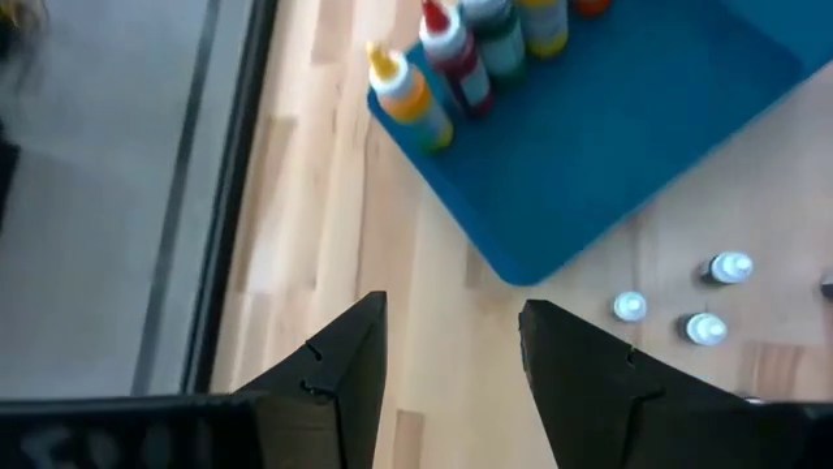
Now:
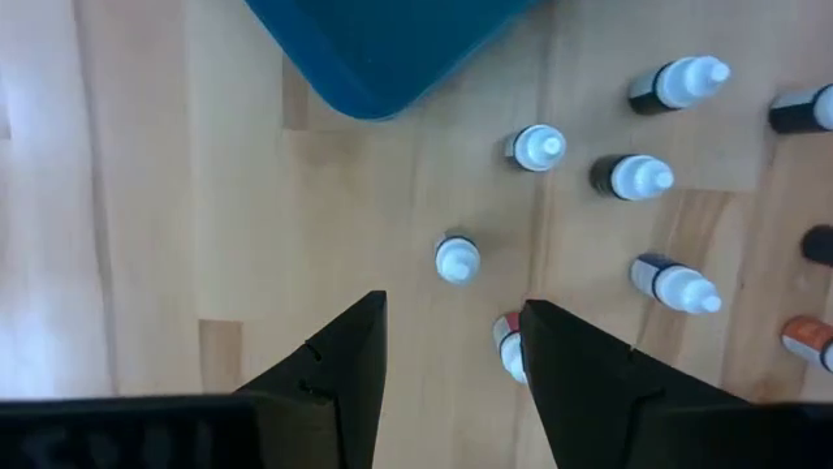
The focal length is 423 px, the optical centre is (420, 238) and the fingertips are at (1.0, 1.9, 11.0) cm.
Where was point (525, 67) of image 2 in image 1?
[620, 255]
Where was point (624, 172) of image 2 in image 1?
[691, 324]
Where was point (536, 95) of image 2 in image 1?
[631, 273]
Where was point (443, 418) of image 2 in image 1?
out of view
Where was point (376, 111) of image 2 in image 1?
[524, 279]
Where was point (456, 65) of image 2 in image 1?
[578, 252]
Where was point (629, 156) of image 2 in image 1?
[696, 314]
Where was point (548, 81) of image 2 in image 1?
[638, 264]
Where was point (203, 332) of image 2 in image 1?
[399, 420]
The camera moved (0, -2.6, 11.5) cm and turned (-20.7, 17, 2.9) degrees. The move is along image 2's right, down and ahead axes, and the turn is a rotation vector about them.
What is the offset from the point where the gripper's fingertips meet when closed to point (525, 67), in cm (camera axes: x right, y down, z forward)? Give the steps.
Same point in image 1: (620, 255)
Lens distortion: small
With the camera's turn undone = (620, 255) rotated by (20.7, -17, -2.9) degrees = (484, 95)
Disparity in x = 484 - 525 = -41 px
Pixels from centre = 484 - 420 = 64 px
Depth = (focal length × move right - pixels from centre × move ahead) / disparity = (423 × 0 - 64 × 11.5) / (-41) = (0 - 736) / (-41) = -736 / (-41) = 18.0 cm
Right of the camera = (x - centre x) × depth / focal length = (525 - 420) × 18.0 / 423 = 4.5 cm
Down from the camera = (y - centre y) × depth / focal length = (67 - 238) × 18.0 / 423 = -7.3 cm
Offset = (right, down, depth) - fingertips = (4.5, -7.3, 18.0) - (1.0, 1.9, 11.0) = (3.5, -9.2, 7.0) cm
Between the fingers? no
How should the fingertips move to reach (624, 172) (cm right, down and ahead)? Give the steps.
Same point in image 1: (691, 324)
Lens distortion: small
With the camera's turn undone = (691, 324) rotated by (20.7, -17, -2.9) degrees = (537, 158)
Disparity in x = 537 - 624 = -87 px
Pixels from centre = 537 - 420 = 117 px
Depth = (focal length × move right - pixels from centre × move ahead) / disparity = (423 × 0 - 117 × 11.5) / (-87) = (0 - 1345.5) / (-87) = -1345.5 / (-87) = 15.5 cm
Right of the camera = (x - centre x) × depth / focal length = (624 - 420) × 15.5 / 423 = 7.5 cm
Down from the camera = (y - centre y) × depth / focal length = (172 - 238) × 15.5 / 423 = -2.4 cm
Offset = (right, down, depth) - fingertips = (7.5, -2.4, 15.5) - (1.0, 1.9, 11.0) = (6.5, -4.3, 4.5) cm
Between the fingers? no
